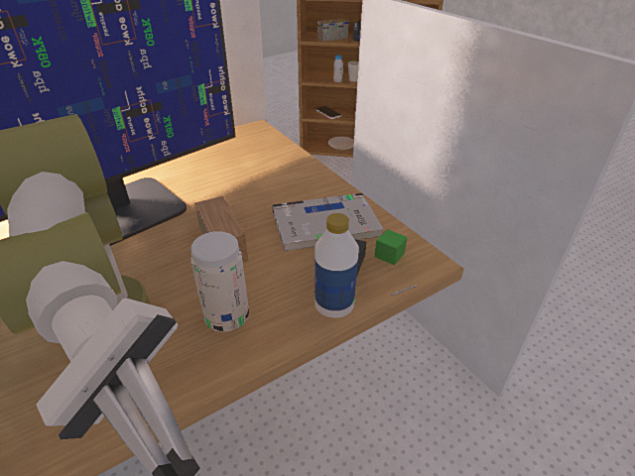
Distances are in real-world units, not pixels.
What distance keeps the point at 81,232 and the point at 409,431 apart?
42.19 inches

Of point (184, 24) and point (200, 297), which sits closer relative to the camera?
point (200, 297)

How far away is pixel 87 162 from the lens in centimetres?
48.3

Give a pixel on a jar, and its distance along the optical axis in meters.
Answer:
(220, 281), 0.581 meters

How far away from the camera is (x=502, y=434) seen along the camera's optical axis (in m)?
1.225

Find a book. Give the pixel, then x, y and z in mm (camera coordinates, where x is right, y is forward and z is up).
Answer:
(313, 214), at (-8, 852, 44)

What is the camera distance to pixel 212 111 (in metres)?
0.911

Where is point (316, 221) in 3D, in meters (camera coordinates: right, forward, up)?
(-0.003, 0.835, 0.031)

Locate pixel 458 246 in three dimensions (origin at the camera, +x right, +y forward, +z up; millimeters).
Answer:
(392, 1243, -23)

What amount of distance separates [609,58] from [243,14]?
765 mm

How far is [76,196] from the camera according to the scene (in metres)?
0.480

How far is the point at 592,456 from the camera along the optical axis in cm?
118.0

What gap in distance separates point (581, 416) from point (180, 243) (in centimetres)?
120.7

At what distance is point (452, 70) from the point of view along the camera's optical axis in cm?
105.7

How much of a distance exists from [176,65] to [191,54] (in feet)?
0.125

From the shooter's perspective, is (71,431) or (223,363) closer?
(71,431)

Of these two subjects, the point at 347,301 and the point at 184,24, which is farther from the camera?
the point at 184,24

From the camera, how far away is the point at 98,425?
53.6 cm

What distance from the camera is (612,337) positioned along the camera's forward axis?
149.1cm
